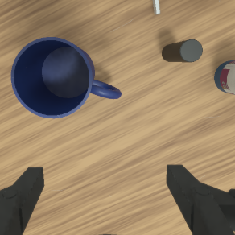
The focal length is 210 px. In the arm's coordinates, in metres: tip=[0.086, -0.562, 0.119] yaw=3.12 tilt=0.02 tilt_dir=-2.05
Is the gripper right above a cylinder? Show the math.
Cylinder: at (183, 51)
Spot straight below the gripper: (101, 98)
Offset right in the picture ~ 0.093 m
Offset up in the picture ~ 0.061 m
Picture right, in the arm's axes = (cos(yaw), sin(yaw)) = (cos(3.12), sin(3.12)) = (-1.000, 0.022)
Picture up, in the arm's axes = (-sin(yaw), cos(yaw)) = (-0.022, -1.000)
Move = offset right * picture right + offset up * picture up = 0.093 * (-1.000, 0.022) + 0.061 * (-0.022, -1.000) = (-0.094, -0.059) m
New position = tip + move = (0.086, -0.562) + (-0.094, -0.059) = (-0.008, -0.621) m
Length of the move = sqrt((-0.094)**2 + (-0.059)**2) = 0.111 m
Lined up (within 0.02 m)? 0.111 >= 0.02, so no
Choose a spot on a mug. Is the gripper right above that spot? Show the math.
Mug: at (55, 78)
Spot straight below the gripper: (101, 98)
Offset right in the picture ~ -0.066 m
Offset up in the picture ~ 0.032 m
Picture right, in the arm's axes = (cos(yaw), sin(yaw)) = (cos(3.12), sin(3.12)) = (-1.000, 0.022)
Picture up, in the arm's axes = (-sin(yaw), cos(yaw)) = (-0.022, -1.000)
Move = offset right * picture right + offset up * picture up = -0.066 * (-1.000, 0.022) + 0.032 * (-0.022, -1.000) = (0.065, -0.033) m
New position = tip + move = (0.086, -0.562) + (0.065, -0.033) = (0.151, -0.595) m
Length of the move = sqrt(0.065**2 + (-0.033)**2) = 0.073 m
Lined up (within 0.02 m)? 0.073 >= 0.02, so no
